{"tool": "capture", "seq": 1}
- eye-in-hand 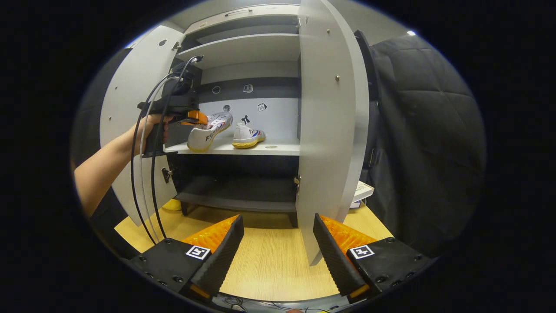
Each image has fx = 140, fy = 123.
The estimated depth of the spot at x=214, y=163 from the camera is sixty-two centimetres.
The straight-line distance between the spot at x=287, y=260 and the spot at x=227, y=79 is eighty-three centimetres.
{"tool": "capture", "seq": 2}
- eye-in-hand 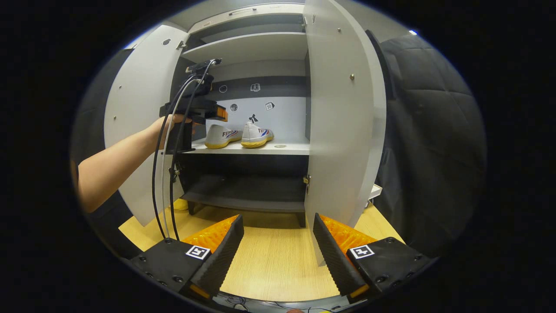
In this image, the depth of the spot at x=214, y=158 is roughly sixty-three centimetres.
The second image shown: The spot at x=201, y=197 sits forty-two centimetres from the camera.
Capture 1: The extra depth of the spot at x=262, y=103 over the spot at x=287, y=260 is twenty-seven centimetres.
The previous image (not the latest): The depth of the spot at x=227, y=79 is fifty-two centimetres.
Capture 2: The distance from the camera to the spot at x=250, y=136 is thirty-five centimetres.
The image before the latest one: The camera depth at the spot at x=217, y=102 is fifty-five centimetres.
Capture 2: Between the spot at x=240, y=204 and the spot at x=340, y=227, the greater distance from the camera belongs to the spot at x=240, y=204.
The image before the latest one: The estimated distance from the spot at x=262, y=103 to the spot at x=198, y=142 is thirty-eight centimetres.
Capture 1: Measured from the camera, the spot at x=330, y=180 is sixteen centimetres away.
